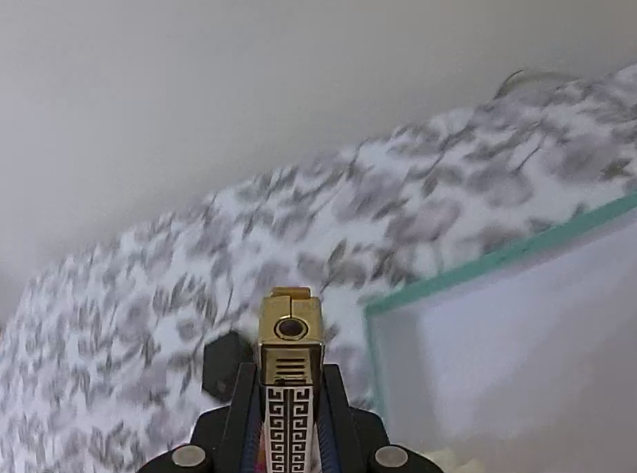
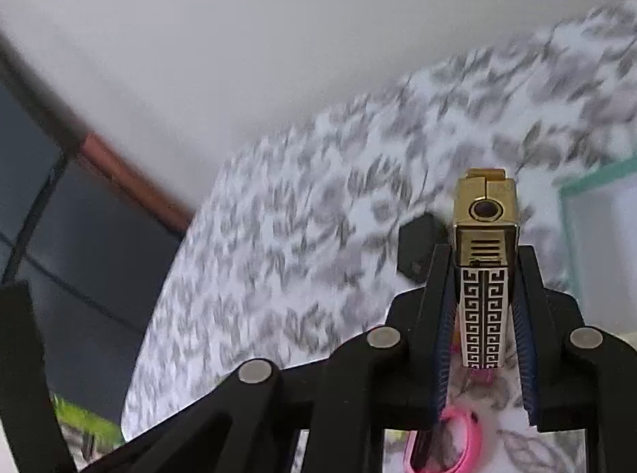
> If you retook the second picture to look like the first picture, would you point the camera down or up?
up
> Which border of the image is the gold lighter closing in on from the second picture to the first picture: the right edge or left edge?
left edge
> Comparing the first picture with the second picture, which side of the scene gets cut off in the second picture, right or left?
right
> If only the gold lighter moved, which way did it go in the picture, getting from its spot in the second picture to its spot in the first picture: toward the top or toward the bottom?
toward the bottom
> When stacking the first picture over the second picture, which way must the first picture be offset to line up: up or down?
up
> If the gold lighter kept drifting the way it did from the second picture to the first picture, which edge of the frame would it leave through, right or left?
left
